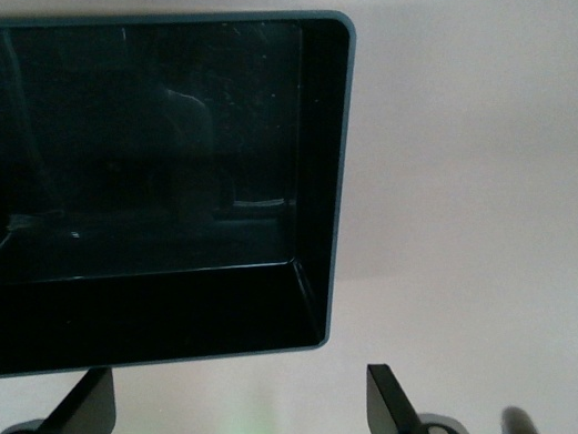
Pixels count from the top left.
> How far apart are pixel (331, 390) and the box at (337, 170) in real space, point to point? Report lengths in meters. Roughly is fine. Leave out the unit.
0.35
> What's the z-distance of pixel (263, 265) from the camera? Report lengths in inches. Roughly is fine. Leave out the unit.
16
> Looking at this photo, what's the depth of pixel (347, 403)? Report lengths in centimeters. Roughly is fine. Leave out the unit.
54
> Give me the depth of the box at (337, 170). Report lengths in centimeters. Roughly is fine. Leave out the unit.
26
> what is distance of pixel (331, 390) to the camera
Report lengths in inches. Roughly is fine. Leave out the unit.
21
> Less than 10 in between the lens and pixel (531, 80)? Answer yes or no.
no
